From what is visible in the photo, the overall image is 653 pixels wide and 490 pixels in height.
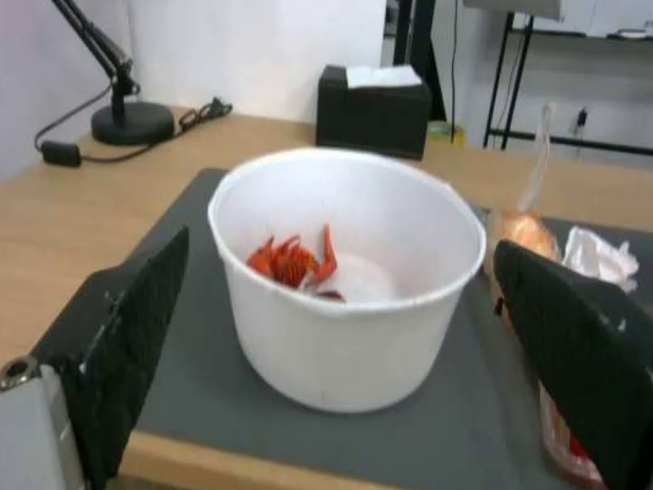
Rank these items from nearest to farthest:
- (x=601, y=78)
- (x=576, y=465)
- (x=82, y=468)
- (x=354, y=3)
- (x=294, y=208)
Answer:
(x=82, y=468) < (x=576, y=465) < (x=294, y=208) < (x=354, y=3) < (x=601, y=78)

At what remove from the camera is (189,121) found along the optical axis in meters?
0.743

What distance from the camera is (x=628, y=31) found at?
2465 millimetres

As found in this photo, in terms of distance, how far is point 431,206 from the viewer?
0.392m

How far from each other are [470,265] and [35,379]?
0.285m

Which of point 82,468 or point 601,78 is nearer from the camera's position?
point 82,468

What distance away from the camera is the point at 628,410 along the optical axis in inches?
3.05

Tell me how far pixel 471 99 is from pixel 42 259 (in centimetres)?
286.3

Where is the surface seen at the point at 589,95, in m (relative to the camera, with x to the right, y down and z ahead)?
(1.784, -0.760, 2.762)

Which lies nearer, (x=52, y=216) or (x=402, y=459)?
(x=402, y=459)

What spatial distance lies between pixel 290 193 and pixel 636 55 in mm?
3133

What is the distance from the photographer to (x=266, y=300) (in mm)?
264

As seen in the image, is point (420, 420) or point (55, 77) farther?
point (55, 77)

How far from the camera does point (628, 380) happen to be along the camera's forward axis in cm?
7.7

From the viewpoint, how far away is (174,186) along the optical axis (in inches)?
22.14

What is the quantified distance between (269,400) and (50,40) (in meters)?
0.890

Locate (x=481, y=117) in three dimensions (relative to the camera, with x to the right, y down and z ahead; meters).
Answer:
(1.098, -0.677, 2.866)

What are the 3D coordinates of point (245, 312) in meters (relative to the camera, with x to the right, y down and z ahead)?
(-0.060, 0.037, 0.292)

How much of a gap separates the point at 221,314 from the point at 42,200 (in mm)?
313

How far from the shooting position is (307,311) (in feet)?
0.829

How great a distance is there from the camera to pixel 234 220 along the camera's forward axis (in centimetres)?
37.0

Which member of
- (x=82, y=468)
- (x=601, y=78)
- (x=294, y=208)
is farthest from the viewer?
(x=601, y=78)

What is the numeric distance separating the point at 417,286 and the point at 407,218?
56 mm
